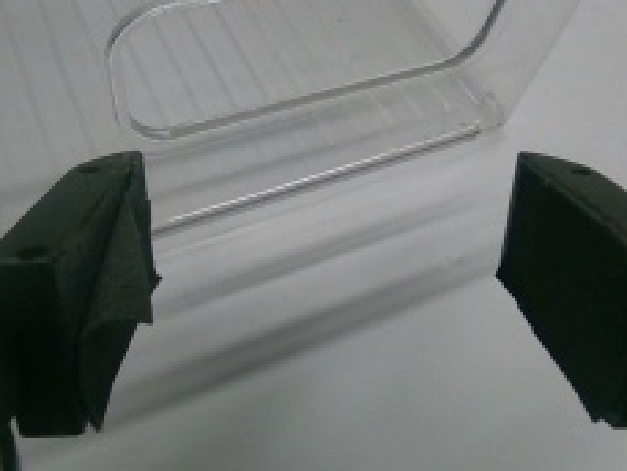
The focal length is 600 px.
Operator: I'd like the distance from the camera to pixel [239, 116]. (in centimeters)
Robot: 17.6
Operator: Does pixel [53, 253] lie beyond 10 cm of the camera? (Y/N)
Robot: N
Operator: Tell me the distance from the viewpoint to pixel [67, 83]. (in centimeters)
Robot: 10.0
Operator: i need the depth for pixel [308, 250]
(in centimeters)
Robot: 15.8
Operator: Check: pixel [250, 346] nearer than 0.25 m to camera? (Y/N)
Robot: Y
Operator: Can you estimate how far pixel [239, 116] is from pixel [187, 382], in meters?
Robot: 0.080
